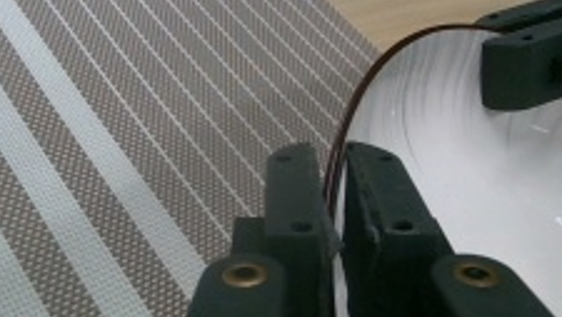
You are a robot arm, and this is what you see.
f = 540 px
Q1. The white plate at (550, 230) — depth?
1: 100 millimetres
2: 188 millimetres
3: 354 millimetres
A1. 2: 188 millimetres

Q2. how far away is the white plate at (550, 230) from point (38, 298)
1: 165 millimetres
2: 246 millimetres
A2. 1: 165 millimetres

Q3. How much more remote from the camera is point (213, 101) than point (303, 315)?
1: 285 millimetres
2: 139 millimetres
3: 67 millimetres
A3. 2: 139 millimetres

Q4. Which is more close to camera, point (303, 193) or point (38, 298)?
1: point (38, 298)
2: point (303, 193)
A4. 2: point (303, 193)

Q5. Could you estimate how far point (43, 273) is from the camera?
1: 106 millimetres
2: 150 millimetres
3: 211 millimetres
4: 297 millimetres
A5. 2: 150 millimetres

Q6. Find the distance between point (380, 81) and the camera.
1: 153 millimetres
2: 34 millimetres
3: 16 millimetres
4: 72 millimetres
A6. 1: 153 millimetres

